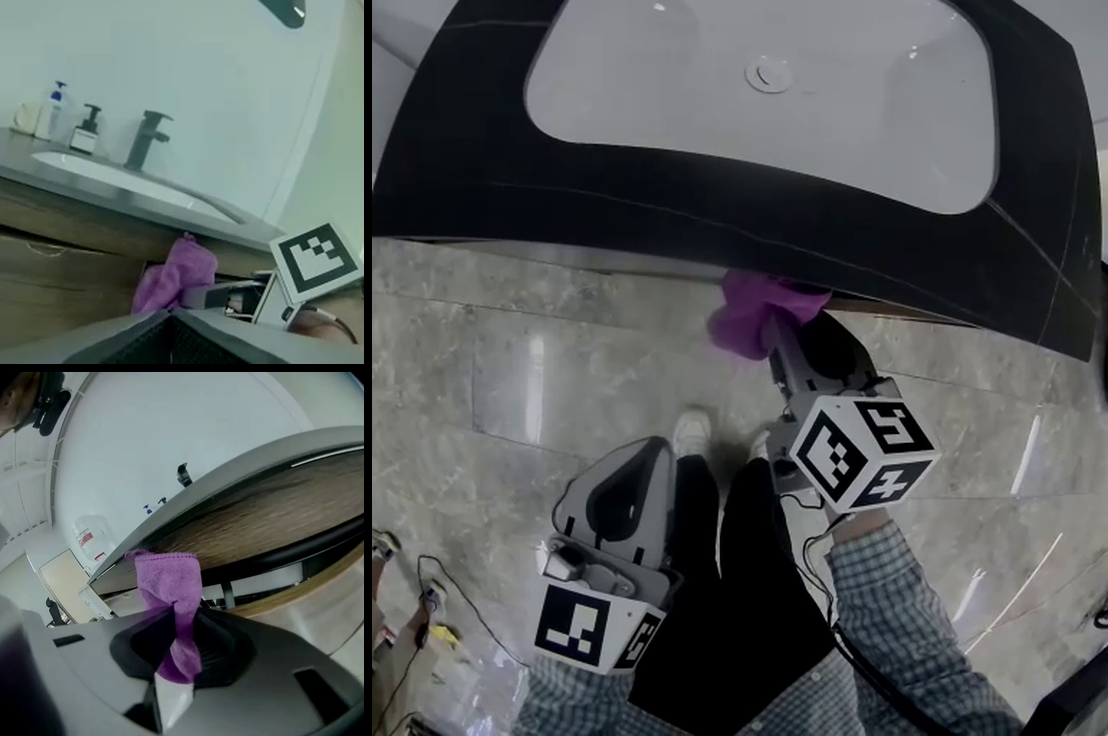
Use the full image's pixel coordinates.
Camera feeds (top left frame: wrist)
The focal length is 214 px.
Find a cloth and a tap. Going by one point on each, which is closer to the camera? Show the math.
Cloth: pixel (175, 275), depth ≈ 23.6 cm
Tap: pixel (148, 138), depth ≈ 61.0 cm
Comparison: 23.6 < 61.0
Closer to the camera: cloth
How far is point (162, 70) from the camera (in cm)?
63.5
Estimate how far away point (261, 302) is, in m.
0.171
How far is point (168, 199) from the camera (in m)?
0.620
